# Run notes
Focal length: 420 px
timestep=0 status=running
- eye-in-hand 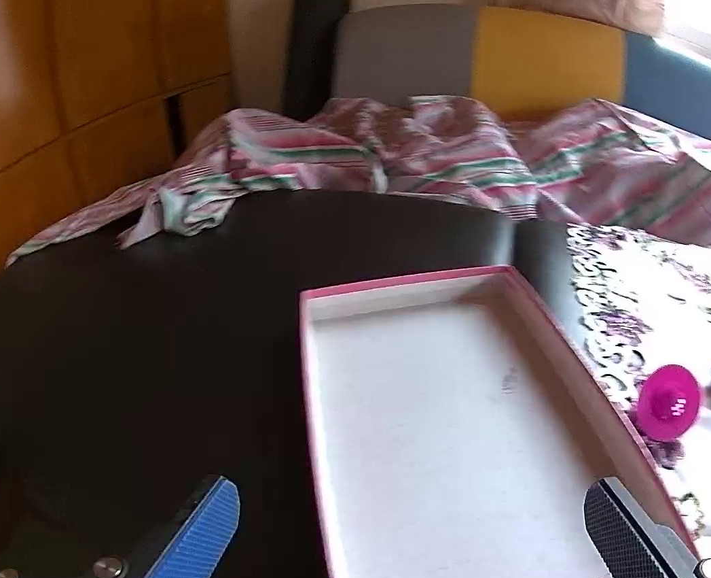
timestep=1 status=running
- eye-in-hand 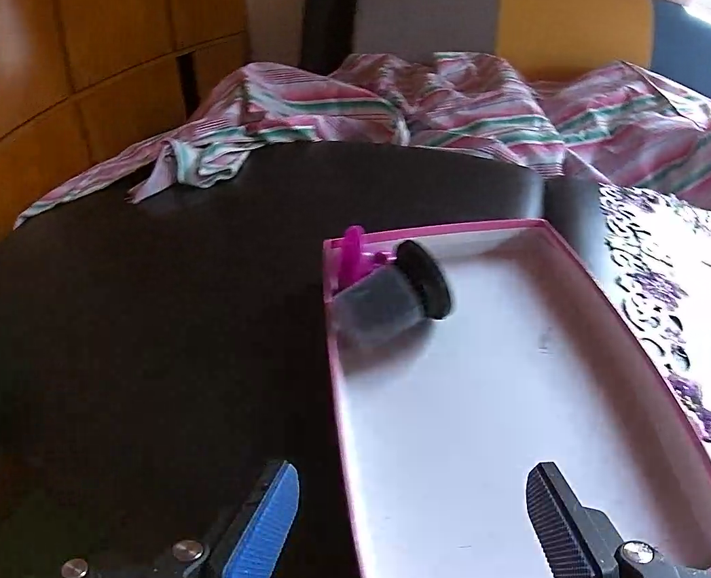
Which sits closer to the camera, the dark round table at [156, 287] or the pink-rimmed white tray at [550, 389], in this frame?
The pink-rimmed white tray is in front.

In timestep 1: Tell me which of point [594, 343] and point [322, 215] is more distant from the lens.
That's point [322, 215].

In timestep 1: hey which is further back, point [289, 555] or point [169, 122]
That would be point [169, 122].

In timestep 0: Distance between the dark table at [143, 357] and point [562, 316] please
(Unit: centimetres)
It's about 39.6 centimeters.

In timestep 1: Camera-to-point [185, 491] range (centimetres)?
It's roughly 21.3 centimeters from the lens.

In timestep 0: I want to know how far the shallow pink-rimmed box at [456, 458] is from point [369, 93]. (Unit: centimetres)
Looks like 102.0 centimeters.

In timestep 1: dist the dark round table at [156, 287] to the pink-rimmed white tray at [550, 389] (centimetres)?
approx 34.9 centimeters

